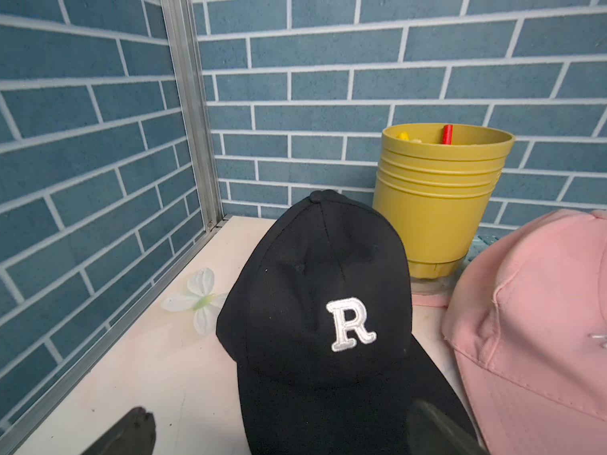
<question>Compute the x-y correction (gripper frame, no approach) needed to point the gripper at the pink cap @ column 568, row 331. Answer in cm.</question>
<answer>Right by 20.9 cm and down by 4.4 cm.</answer>
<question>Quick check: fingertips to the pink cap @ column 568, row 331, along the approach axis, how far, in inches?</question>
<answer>3.5 in.</answer>
